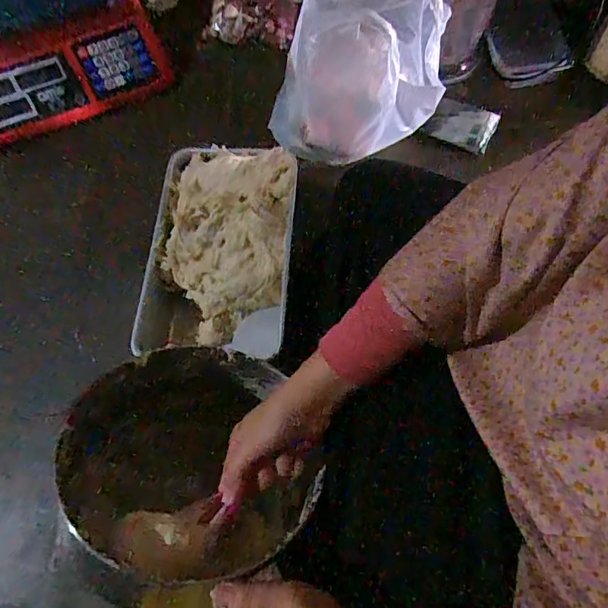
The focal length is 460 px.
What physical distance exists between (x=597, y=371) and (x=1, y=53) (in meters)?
0.88

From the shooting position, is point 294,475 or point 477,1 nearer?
point 294,475

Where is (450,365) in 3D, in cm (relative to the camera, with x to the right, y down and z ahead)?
(14.2, 5.9, 43.2)

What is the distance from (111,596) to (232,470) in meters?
0.26

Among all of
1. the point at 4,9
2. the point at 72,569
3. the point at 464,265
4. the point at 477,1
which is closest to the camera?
the point at 464,265

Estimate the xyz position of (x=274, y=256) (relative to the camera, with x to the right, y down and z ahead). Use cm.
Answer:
(-3.6, -6.2, 59.1)

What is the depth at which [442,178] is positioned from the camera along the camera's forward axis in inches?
26.04

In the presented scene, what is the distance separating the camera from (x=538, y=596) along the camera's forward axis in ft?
1.09

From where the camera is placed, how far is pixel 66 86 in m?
0.77

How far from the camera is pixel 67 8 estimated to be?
2.377 ft

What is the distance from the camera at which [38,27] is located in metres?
0.72

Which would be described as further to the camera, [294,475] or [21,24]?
[21,24]

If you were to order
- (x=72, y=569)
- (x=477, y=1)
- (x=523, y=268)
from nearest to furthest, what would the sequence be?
(x=523, y=268) < (x=72, y=569) < (x=477, y=1)

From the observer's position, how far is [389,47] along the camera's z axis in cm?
48.4

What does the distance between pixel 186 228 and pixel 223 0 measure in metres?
0.44

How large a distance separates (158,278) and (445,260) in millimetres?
391

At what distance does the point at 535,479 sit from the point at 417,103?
455 mm

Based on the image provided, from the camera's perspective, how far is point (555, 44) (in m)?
0.72

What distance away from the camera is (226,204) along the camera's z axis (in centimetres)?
58.3

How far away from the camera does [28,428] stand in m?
0.64

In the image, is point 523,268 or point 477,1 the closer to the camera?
point 523,268

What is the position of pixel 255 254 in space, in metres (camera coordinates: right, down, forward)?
(-0.060, -0.064, 0.589)

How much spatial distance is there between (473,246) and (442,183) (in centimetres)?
36.8
